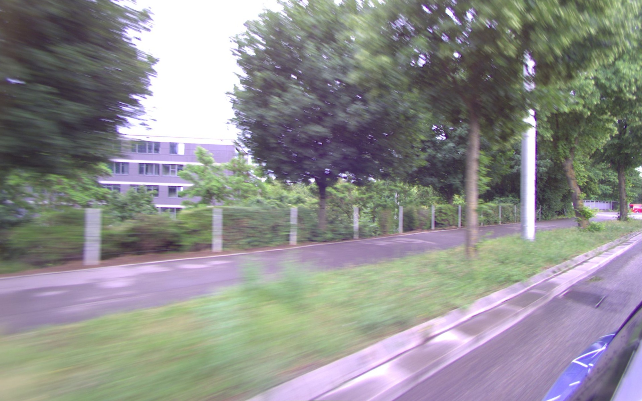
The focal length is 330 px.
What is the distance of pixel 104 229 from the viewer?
6.75 m

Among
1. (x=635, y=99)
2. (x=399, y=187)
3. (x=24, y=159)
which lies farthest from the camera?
(x=399, y=187)

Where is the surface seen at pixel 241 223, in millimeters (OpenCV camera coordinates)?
(-2019, 684, 8978)

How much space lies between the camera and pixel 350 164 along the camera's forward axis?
1069cm

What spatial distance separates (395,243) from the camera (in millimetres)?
10155

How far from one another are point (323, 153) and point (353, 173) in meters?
2.55

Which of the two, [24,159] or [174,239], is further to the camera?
[174,239]

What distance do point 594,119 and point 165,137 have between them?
5736 cm

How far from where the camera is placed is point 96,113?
7.01m

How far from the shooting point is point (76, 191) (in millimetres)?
22989

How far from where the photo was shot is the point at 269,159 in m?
11.3

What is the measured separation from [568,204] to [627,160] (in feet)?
29.7

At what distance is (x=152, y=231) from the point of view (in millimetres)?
7482

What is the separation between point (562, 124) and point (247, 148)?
15.0 meters

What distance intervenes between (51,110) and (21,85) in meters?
0.52

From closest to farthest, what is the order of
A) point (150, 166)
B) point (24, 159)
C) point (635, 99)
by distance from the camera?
point (24, 159), point (635, 99), point (150, 166)

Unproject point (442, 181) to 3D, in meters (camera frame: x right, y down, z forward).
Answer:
(6.80, -0.81, 18.01)

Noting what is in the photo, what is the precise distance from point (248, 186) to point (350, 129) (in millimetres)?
15795

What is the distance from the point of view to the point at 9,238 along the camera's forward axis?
5.74 meters

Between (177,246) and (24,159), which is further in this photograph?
(177,246)

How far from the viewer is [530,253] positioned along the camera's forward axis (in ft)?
24.2

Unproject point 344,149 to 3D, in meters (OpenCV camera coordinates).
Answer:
(0.86, -1.43, 10.41)

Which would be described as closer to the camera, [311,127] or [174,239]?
[174,239]
